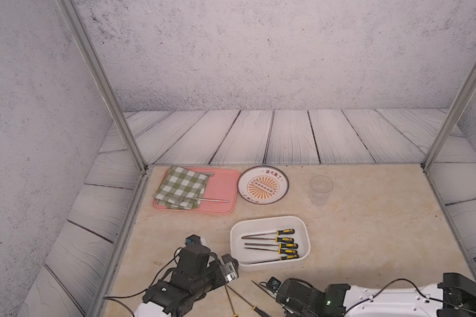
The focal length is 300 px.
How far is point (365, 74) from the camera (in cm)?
98.3
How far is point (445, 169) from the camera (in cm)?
118.3
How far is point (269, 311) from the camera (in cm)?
86.0
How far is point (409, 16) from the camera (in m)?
0.850
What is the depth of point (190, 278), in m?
0.631
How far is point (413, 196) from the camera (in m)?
1.139
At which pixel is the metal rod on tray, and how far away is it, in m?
(202, 199), 1.120 m
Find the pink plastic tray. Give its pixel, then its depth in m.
(222, 191), 1.142 m
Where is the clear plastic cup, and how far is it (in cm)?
(320, 186), 110.7 cm
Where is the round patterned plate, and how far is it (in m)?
(260, 185), 1.167 m
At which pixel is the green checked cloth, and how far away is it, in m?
(181, 188), 1.147 m
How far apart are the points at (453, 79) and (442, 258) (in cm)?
58.5
